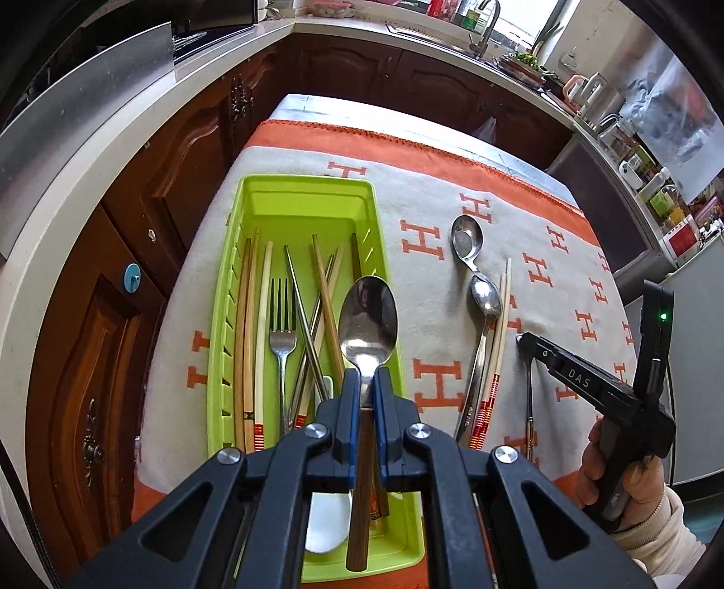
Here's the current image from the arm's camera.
which one closer to camera, the spot at pixel x=230, y=395 or the spot at pixel x=250, y=492? The spot at pixel x=250, y=492.
Determine whether the spot at pixel x=176, y=225 or the spot at pixel x=329, y=288 is closer to the camera. The spot at pixel x=329, y=288.
Depth check: which is nearer the camera, the spot at pixel x=572, y=264 or the spot at pixel x=495, y=260? The spot at pixel x=495, y=260.
